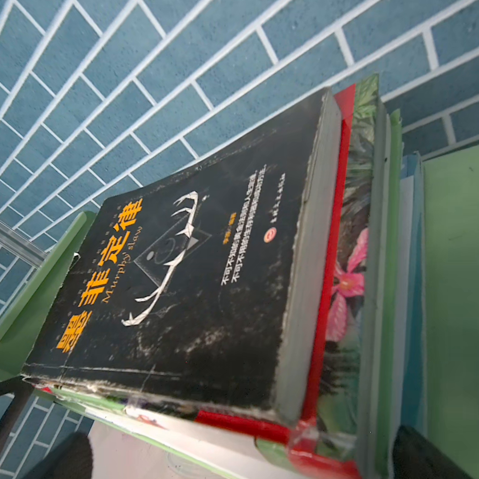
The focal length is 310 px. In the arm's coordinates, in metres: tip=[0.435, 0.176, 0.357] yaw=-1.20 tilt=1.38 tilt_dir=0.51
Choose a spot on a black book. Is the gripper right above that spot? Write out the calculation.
Black book: pixel (184, 311)
Where the gripper would land: (234, 445)
Gap right in the image ≈ -0.019 m
Gap up in the image ≈ 0.055 m
Image right, in the arm's axes = (cos(yaw), sin(yaw)) = (cos(-1.20), sin(-1.20)) = (0.362, -0.932)
Image up, in the arm's axes = (-sin(yaw), cos(yaw)) = (0.932, 0.362)
Move = gap right × image right + gap up × image up = -0.019 × (0.362, -0.932) + 0.055 × (0.932, 0.362) = (0.044, 0.038) m
Goal = tip + move = (0.435, 0.176) + (0.044, 0.038) = (0.479, 0.214) m
Distance to move = √(0.044² + 0.038²) = 0.058 m
Lined up (within 0.02 m)? 0.058 ≥ 0.02, so no
